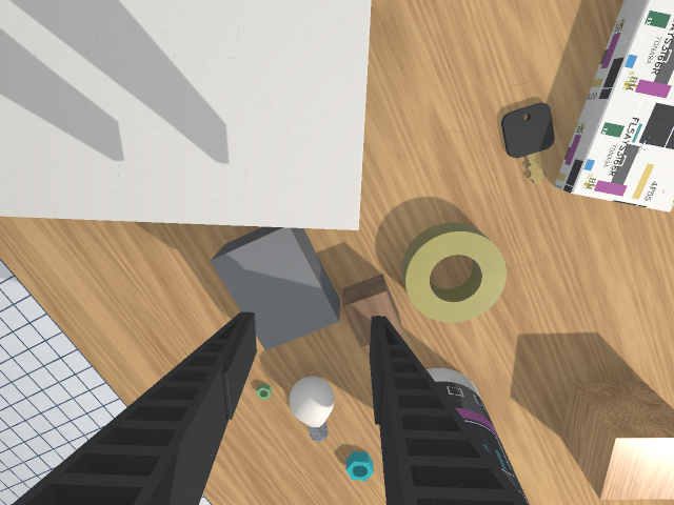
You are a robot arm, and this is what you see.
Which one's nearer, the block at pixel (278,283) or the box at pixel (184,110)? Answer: the box
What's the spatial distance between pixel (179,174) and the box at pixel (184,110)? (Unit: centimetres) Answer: ~3.1 centimetres
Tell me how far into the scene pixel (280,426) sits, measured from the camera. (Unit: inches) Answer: ~12.3 inches
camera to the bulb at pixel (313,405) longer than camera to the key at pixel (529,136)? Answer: yes
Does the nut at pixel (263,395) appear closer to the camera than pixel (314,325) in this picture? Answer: no
